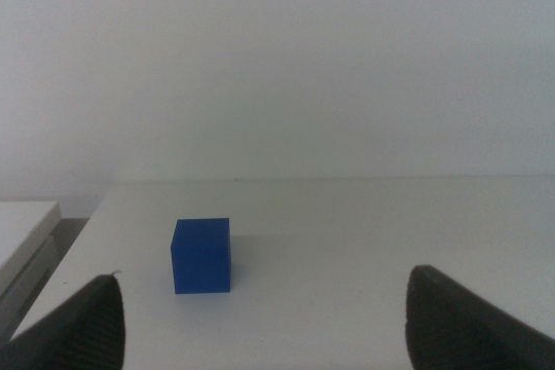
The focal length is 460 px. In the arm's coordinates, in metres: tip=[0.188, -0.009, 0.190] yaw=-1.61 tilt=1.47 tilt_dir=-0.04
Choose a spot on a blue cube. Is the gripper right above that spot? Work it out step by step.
Blue cube: pixel (202, 255)
Going straight down, the gripper lands: below the image
Gap right in the image ~ -0.043 m
Gap up in the image ~ 0.245 m
Image right, in the arm's axes = (cos(yaw), sin(yaw)) = (cos(-1.61), sin(-1.61)) = (-0.039, -0.999)
Image up, in the arm's axes = (-sin(yaw), cos(yaw)) = (0.999, -0.039)
Move = gap right * image right + gap up * image up = -0.043 * (-0.039, -0.999) + 0.245 * (0.999, -0.039) = (0.246, 0.033) m
Target = tip + move = (0.188, -0.009) + (0.246, 0.033) = (0.434, 0.024) m
Length of the move = sqrt(0.246**2 + 0.033**2) = 0.248 m
Lined up (within 0.02 m)? 0.248 >= 0.02, so no
